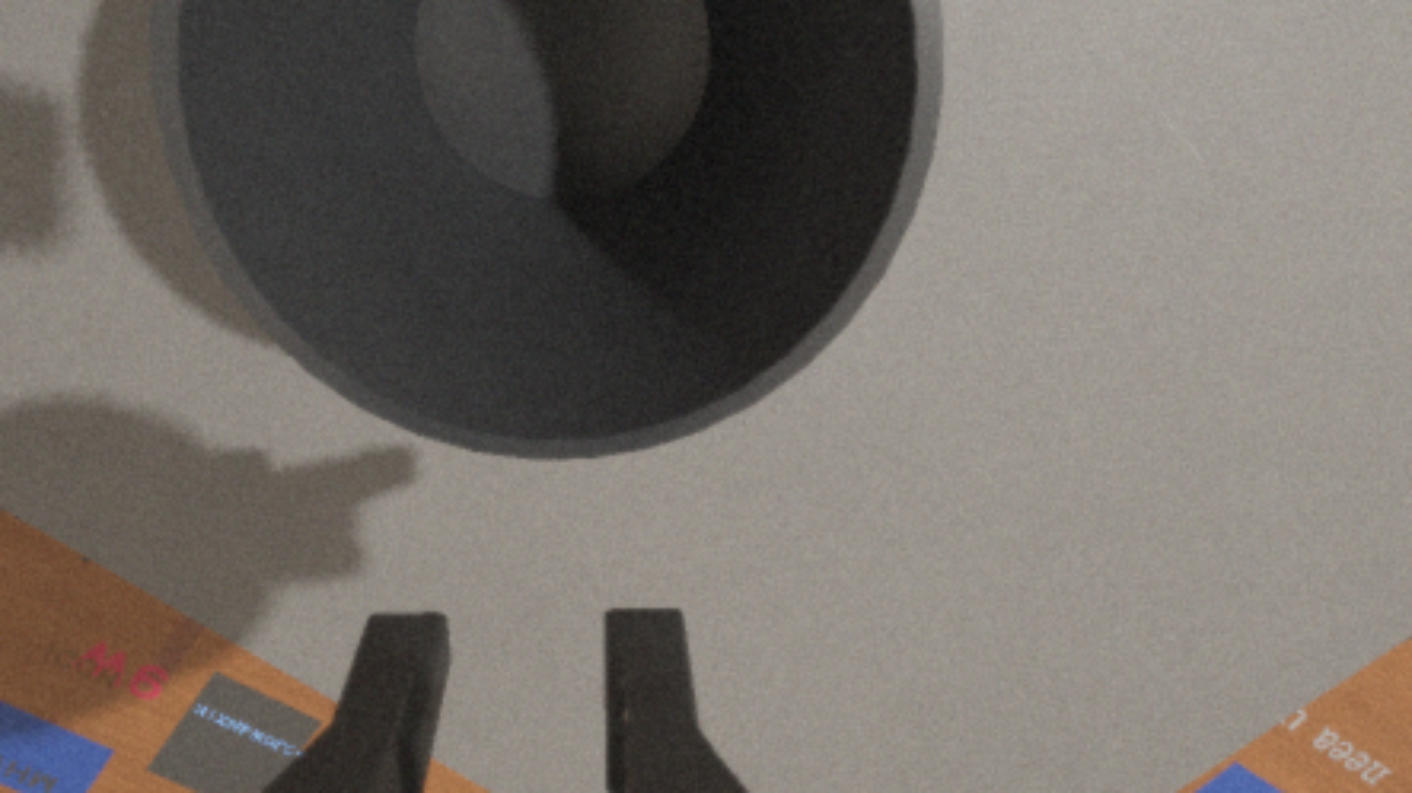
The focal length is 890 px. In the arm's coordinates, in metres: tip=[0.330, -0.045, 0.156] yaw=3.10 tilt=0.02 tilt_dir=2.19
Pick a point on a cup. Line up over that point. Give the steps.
Cup: at (546, 49)
Going straight down, the gripper lands at: (547, 368)
Offset right in the picture: about 0.002 m
Offset up in the picture: about 0.069 m
Picture right, in the arm's axes = (cos(yaw), sin(yaw)) = (cos(3.10), sin(3.10)) = (-0.999, 0.042)
Picture up, in the arm's axes = (-sin(yaw), cos(yaw)) = (-0.042, -0.999)
Move = offset right * picture right + offset up * picture up = 0.002 * (-0.999, 0.042) + 0.069 * (-0.042, -0.999) = (-0.005, -0.069) m
Target = tip + move = (0.330, -0.045) + (-0.005, -0.069) = (0.325, -0.114) m
Length of the move = sqrt((-0.005)^2 + (-0.069)^2) = 0.069 m
Lined up before moving (within 0.02 m)? 0.069 >= 0.02, so no
